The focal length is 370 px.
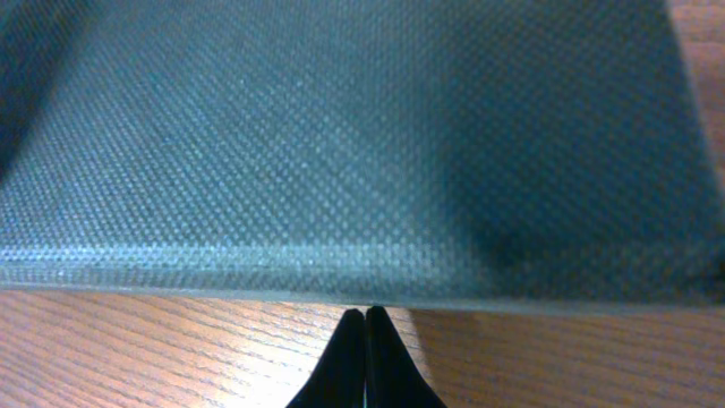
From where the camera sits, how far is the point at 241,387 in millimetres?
132

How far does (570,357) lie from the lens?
4.33 inches

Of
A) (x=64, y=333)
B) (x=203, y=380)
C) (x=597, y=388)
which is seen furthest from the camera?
(x=64, y=333)

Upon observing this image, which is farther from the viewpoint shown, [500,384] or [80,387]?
[80,387]

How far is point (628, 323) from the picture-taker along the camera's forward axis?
10.9 cm

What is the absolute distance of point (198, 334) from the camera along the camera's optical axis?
141 millimetres

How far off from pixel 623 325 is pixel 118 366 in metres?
0.18

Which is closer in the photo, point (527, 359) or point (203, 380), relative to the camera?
point (527, 359)

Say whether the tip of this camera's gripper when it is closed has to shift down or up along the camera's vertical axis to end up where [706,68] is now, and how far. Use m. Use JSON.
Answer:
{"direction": "up", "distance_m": 0.080}

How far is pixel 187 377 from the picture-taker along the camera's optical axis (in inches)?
5.43

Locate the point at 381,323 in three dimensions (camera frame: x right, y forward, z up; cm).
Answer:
(0.5, 8.2, -2.7)

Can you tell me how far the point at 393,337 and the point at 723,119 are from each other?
0.13 metres

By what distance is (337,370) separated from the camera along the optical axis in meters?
0.06

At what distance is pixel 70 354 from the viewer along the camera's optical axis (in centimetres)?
15.3

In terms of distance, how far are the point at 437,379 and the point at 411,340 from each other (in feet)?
0.05

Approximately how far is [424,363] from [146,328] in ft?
0.36

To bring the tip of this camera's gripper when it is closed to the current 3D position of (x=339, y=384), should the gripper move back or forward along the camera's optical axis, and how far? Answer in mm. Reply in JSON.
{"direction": "back", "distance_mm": 36}

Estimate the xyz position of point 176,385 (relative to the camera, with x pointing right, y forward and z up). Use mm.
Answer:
(-69, 138, -70)

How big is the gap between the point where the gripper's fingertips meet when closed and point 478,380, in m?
0.05

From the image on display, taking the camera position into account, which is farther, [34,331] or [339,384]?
[34,331]

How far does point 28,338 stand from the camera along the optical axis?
16.1 centimetres

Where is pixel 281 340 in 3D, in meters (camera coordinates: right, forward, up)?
(-0.028, 0.133, -0.050)

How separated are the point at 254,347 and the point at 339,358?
3.16 inches

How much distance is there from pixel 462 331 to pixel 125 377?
132mm

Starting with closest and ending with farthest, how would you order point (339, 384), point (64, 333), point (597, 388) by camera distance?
point (339, 384)
point (597, 388)
point (64, 333)

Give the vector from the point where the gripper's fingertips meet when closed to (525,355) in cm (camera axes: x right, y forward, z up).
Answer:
(5.2, 1.8, -1.3)

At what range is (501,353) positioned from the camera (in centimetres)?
11.5
